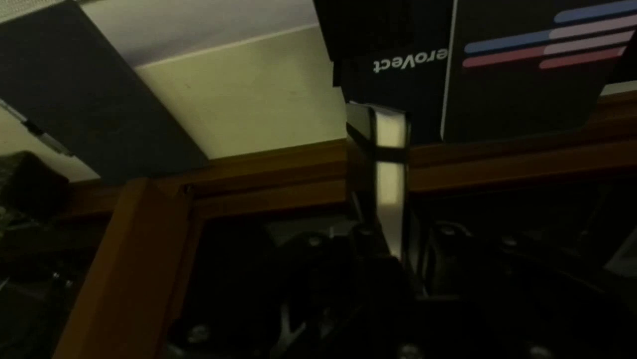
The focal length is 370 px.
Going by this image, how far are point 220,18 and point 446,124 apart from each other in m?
0.242

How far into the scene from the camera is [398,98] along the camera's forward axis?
341 mm

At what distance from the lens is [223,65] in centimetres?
34.0

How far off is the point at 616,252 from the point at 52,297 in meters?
0.686

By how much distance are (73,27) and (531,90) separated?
38.9 centimetres

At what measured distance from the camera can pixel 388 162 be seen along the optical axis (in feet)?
0.492

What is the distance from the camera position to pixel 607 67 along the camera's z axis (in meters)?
0.295

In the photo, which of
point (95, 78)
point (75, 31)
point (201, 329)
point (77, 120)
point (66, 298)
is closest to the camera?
point (201, 329)

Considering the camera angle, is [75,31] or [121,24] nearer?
[75,31]

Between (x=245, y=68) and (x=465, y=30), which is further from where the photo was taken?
(x=245, y=68)

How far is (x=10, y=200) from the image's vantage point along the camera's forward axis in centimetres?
41.7

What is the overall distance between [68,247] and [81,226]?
4.4 cm

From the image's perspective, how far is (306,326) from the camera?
0.117m

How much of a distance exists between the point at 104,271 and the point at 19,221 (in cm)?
21.0

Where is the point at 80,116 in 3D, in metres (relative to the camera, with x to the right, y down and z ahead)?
(-0.251, -0.067, 0.382)

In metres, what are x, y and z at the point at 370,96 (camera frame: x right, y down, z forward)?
(0.046, -0.078, 0.341)

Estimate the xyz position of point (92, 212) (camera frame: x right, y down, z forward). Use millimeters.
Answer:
(-298, 42, 476)

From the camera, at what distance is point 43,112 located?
37.6 cm

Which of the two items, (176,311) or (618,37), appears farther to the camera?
(176,311)

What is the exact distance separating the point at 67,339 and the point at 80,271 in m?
0.253

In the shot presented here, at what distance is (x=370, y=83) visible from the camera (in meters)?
0.328

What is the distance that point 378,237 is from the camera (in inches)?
4.96

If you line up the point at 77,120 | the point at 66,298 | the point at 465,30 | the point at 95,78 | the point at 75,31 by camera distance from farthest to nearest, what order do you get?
1. the point at 66,298
2. the point at 77,120
3. the point at 95,78
4. the point at 75,31
5. the point at 465,30
